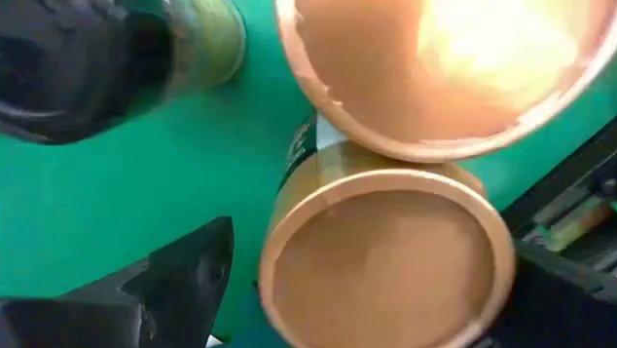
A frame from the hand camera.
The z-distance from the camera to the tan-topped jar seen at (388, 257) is 0.075 metres.
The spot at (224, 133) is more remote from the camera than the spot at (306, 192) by 0.113 metres.
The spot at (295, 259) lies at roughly 0.075 metres from the camera.
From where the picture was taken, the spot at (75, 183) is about 0.198 metres away.
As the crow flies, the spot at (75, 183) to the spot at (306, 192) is 0.193 metres.
